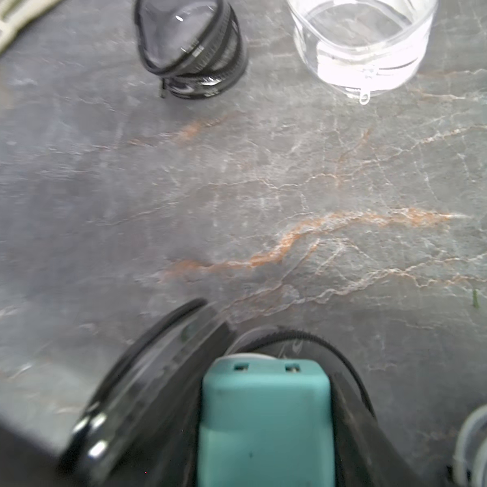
From the fingertips, the distance to the teal plug adapter at (x=265, y=421) comes to 18 mm.
